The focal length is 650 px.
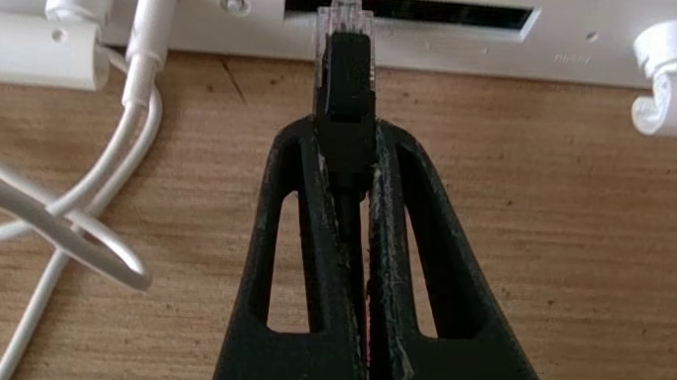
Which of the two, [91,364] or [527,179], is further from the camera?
[527,179]

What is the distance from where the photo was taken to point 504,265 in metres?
0.15

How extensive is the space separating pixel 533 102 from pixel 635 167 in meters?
0.03

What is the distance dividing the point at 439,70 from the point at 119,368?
0.11 metres

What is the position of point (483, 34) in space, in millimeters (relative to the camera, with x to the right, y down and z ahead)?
(35, -38, 157)

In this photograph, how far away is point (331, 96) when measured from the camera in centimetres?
11.8

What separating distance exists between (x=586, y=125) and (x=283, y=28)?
0.08 m

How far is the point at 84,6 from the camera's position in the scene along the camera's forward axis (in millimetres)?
134

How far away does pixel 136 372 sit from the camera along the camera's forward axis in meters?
0.13

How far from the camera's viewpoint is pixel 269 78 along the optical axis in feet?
0.54

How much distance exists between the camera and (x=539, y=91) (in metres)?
0.17

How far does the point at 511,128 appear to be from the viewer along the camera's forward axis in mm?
166

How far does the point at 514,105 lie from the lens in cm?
16.9

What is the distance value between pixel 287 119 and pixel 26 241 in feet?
0.22

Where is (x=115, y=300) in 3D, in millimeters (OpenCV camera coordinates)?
(-48, 24, 136)

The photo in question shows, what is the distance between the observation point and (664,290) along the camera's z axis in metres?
0.15

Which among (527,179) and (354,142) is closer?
(354,142)

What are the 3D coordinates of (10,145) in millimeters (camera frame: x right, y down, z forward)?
(-79, -11, 148)

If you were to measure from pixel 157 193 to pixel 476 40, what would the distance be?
0.278ft

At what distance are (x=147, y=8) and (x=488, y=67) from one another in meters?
0.09
